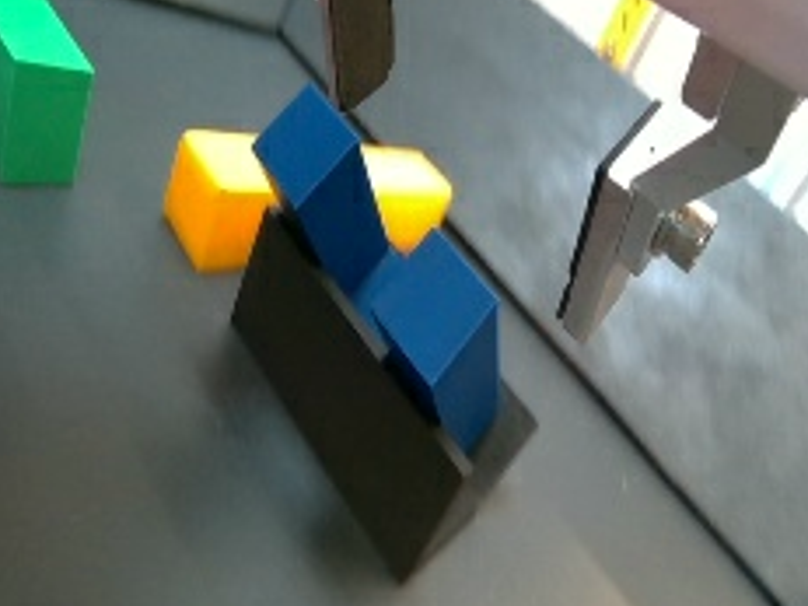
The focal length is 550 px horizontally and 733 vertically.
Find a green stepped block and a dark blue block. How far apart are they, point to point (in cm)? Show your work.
Green stepped block: pixel (40, 82), depth: about 22.2 cm
Dark blue block: pixel (313, 162), depth: about 19.8 cm
Difference in the image plane: about 12.1 cm
Depth difference = 22.2 - 19.8 = 2.4 cm
Total distance = sqrt(difference in the image plane^2 + depth difference^2) = sqrt(12.1^2 + 2.4^2) = 12.3 cm
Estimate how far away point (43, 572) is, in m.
0.15
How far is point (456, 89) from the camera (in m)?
0.50
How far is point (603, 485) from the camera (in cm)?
33.2
